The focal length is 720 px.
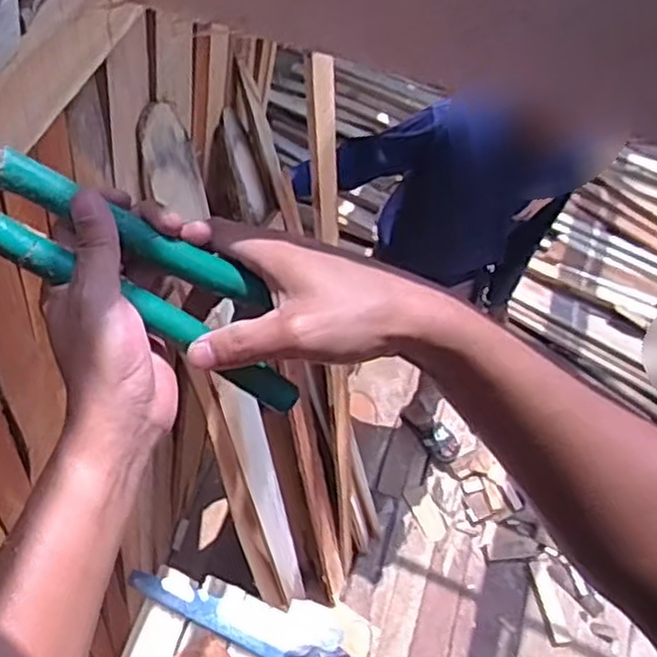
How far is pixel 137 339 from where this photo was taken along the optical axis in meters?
0.34

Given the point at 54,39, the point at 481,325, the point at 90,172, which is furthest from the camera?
the point at 90,172

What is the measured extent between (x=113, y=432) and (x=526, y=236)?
1740 millimetres

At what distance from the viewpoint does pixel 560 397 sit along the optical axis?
0.37 metres

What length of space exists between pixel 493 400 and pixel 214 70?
2.489 feet

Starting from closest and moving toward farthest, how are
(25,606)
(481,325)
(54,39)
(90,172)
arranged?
1. (25,606)
2. (481,325)
3. (54,39)
4. (90,172)

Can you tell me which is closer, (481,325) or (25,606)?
(25,606)

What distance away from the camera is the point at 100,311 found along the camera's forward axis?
13.04 inches

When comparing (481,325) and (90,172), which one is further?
(90,172)

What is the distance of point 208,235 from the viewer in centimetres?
38.0

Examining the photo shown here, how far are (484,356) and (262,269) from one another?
0.12 m

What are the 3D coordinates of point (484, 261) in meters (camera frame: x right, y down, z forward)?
(0.376, -0.162, 2.011)

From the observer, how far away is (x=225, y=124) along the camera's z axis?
1.12m

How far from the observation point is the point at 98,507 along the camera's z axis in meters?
0.33

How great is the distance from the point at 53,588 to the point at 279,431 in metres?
1.31

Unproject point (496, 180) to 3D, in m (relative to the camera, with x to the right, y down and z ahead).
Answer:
(0.352, -0.322, 1.770)

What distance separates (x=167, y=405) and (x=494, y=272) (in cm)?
182.0

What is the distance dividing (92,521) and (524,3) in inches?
11.15

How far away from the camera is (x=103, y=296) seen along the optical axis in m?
0.33

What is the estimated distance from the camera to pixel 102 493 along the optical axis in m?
0.33

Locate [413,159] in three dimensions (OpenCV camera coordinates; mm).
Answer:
(175, -381, 1777)

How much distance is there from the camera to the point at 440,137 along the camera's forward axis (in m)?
1.70
